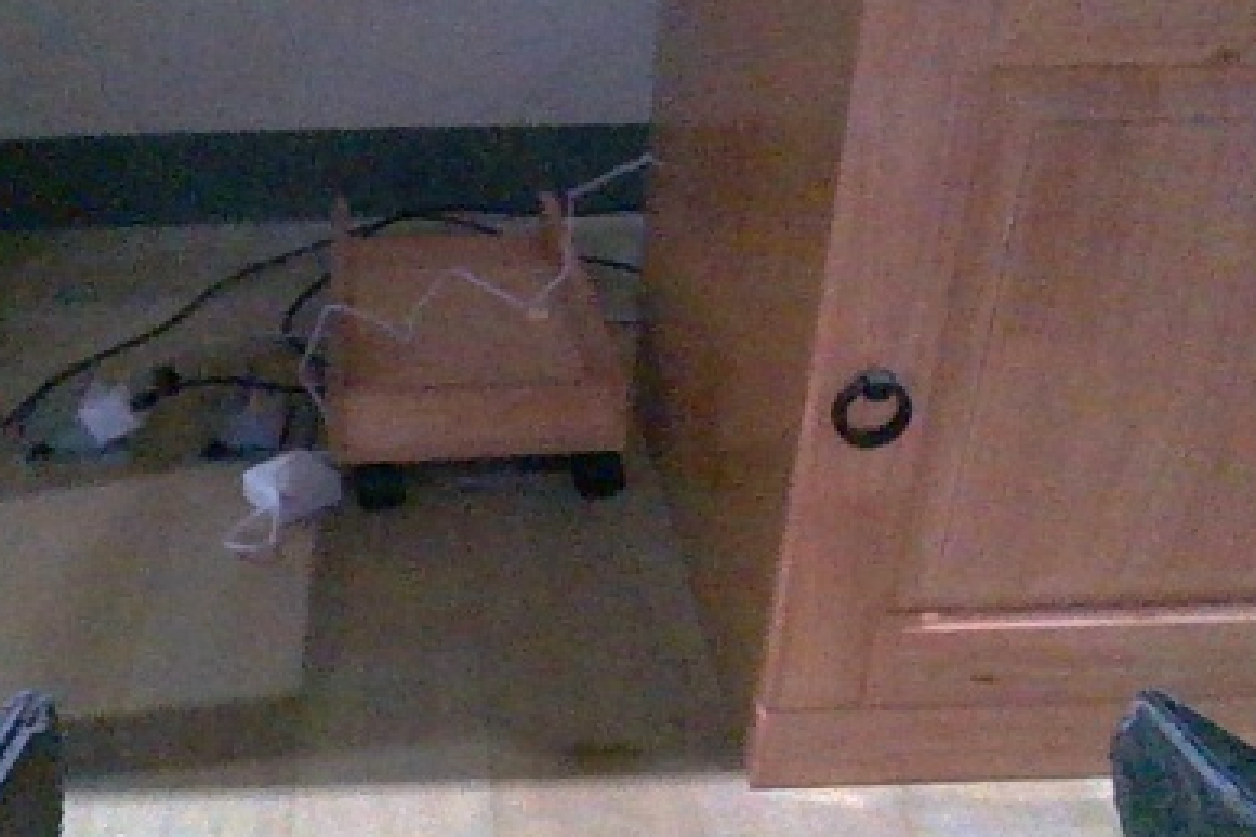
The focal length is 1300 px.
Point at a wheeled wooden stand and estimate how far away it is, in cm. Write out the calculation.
Pixel: (488, 381)
Endpoints: (333, 359), (612, 343)
Size in pixels = sqrt((612 - 333)**2 + (359 - 343)**2) = 279 px
Real size ~ 25.6 cm
Distance = focal length * real size / size in pixels = 1300 * 25.6 / 279 = 119.3 cm
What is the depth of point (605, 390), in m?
1.084
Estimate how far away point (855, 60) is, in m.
0.604
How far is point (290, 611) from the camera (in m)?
0.992
